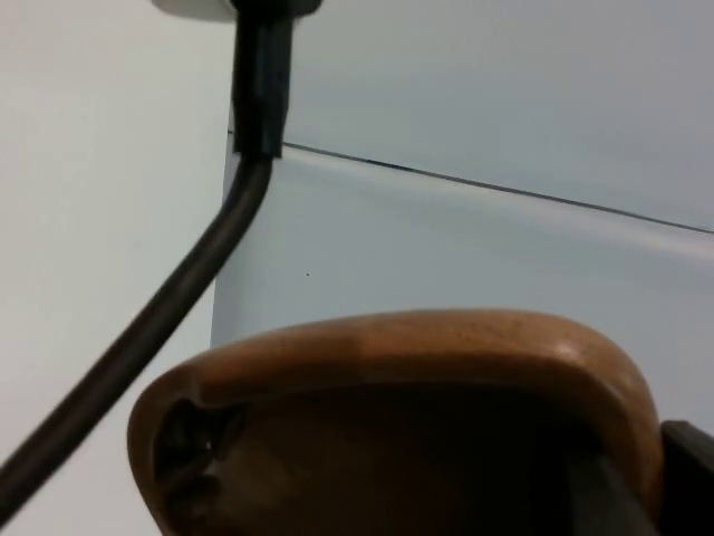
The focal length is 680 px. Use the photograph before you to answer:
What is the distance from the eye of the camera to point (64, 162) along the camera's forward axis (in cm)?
42.9

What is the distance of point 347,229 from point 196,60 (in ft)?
0.59

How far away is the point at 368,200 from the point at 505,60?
152mm

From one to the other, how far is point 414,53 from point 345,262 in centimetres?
18.1

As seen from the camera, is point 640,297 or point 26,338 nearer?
point 26,338

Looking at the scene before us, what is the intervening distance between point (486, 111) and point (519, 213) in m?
0.08

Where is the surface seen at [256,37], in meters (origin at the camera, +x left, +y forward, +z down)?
(0.015, 0.105, -0.038)

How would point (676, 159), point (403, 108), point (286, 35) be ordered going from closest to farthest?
point (286, 35), point (676, 159), point (403, 108)

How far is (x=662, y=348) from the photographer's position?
0.51 m

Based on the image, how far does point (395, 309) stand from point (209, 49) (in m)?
0.26

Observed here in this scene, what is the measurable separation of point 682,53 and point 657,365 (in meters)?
0.22

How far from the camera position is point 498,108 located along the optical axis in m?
0.51

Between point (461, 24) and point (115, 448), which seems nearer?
point (461, 24)

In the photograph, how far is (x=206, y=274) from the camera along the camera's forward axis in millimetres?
104

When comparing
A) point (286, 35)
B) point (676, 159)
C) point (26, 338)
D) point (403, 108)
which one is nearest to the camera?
point (286, 35)

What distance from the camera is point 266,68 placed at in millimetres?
106

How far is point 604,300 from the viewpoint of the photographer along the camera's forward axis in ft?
1.69

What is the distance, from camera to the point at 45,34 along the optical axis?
39.3 centimetres

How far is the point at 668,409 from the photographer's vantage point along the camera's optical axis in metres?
0.52

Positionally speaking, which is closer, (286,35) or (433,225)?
(286,35)

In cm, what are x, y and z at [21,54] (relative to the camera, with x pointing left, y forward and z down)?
(18.6, 38.2, -13.0)

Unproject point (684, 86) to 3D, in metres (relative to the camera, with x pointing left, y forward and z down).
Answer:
(-0.225, 0.470, -0.138)

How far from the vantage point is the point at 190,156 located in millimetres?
546
